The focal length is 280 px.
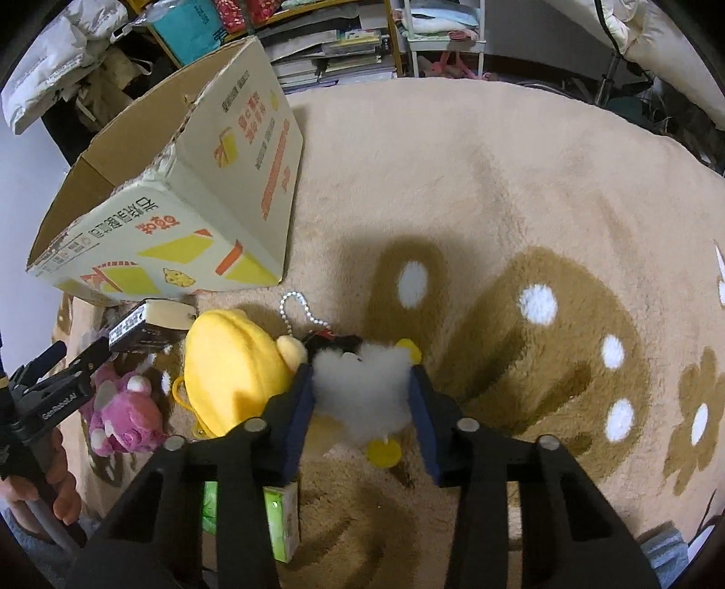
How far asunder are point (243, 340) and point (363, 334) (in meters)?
0.067

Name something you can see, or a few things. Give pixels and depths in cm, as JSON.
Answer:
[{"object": "beige rug", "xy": [499, 190], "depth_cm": 16.1}, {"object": "white fluffy toy", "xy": [363, 390], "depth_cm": 10.4}, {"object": "yellow plush pouch", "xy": [231, 367], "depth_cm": 11.6}, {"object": "green carton", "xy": [281, 521], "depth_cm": 11.0}]

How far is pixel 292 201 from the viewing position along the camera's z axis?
0.614ft

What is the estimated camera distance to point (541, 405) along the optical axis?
12.2 centimetres

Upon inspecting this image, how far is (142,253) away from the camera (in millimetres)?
115

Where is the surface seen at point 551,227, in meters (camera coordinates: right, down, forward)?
(0.123, -0.047, 0.146)

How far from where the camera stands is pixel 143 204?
81 mm

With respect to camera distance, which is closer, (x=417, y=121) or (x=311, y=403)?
(x=311, y=403)

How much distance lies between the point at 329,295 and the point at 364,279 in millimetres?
23

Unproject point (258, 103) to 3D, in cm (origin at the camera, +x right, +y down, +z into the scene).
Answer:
(-6.1, -11.7, 12.7)

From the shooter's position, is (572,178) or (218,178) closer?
(218,178)

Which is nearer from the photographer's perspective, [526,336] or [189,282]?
[526,336]

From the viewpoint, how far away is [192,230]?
0.104 meters

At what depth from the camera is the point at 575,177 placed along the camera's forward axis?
0.154 meters

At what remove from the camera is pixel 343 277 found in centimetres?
16.8

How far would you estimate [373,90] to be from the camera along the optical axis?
0.226 m

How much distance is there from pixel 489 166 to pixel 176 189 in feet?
0.623

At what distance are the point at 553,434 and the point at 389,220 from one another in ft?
0.541
